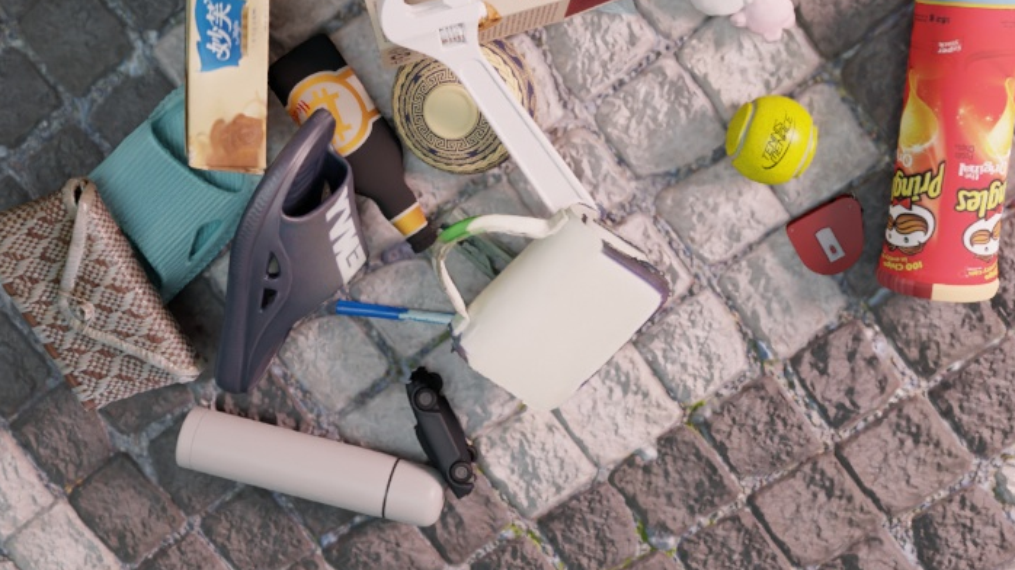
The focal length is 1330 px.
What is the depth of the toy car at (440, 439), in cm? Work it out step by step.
Opposite edges: (411, 371), (468, 495)
Actual size across the view ≈ 11.2 cm
Size in pixels = sqrt((468 - 411)^2 + (495 - 371)^2) = 136 px
Distance = focal length * actual size / size in pixels = 1330 * 11.2 / 136 = 109.5 cm
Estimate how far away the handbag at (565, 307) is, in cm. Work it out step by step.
Opposite edges: (445, 229), (588, 380)
Actual size across the view ≈ 15.8 cm
Size in pixels = sqrt((588 - 445)^2 + (380 - 229)^2) = 208 px
Distance = focal length * actual size / size in pixels = 1330 * 15.8 / 208 = 101.0 cm
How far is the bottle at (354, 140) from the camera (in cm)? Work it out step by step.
Opposite edges: (289, 49), (434, 241)
Actual size across the view ≈ 18.6 cm
Size in pixels = sqrt((434 - 289)^2 + (241 - 49)^2) = 241 px
Distance = focal length * actual size / size in pixels = 1330 * 18.6 / 241 = 102.6 cm
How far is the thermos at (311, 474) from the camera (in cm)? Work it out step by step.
Opposite edges: (179, 433), (444, 503)
Actual size across the view ≈ 23.0 cm
Size in pixels = sqrt((444 - 179)^2 + (503 - 433)^2) = 274 px
Distance = focal length * actual size / size in pixels = 1330 * 23.0 / 274 = 111.6 cm
